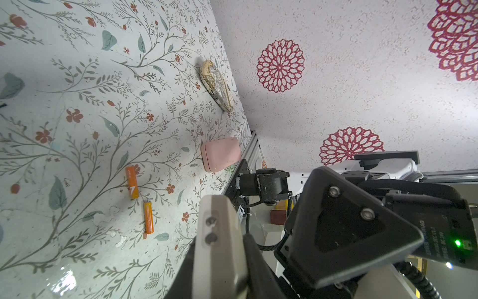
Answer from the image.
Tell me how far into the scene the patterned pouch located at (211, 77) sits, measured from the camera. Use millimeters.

433 mm

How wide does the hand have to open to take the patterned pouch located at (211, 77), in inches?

2.2 in

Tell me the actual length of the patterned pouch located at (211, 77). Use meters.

0.153 m

